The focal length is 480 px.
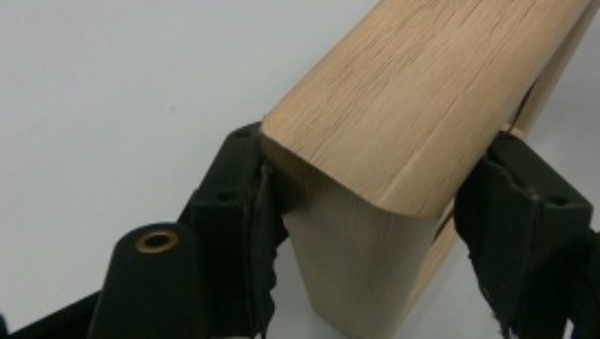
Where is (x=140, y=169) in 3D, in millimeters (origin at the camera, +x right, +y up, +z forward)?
(-73, 0, 225)

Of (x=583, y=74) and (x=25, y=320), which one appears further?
(x=583, y=74)

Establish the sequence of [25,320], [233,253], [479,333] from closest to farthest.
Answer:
1. [233,253]
2. [479,333]
3. [25,320]

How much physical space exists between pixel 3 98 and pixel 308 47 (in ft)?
0.54

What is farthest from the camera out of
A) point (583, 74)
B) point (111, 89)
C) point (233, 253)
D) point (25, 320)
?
point (111, 89)

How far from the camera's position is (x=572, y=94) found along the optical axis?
0.21 metres

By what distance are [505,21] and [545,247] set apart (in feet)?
0.12

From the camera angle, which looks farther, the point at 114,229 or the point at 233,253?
the point at 114,229

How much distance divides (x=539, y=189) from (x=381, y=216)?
0.073ft

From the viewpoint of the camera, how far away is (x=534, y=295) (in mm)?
68

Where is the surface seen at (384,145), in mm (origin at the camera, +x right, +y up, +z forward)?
(12, 3, 67)

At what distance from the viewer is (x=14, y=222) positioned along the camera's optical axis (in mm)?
219

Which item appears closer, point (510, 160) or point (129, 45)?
point (510, 160)

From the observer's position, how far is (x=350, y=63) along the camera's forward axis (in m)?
0.08

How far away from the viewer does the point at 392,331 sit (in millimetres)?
159

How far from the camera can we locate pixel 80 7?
289mm

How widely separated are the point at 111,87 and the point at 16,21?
0.09 metres

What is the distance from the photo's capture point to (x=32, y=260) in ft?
0.69

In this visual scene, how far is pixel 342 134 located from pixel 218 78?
0.19m

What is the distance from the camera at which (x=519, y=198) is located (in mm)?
66

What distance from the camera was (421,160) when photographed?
0.07 metres

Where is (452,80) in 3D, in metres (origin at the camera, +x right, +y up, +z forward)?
(0.023, 0.013, 0.071)

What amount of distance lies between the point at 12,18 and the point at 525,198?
32.0cm
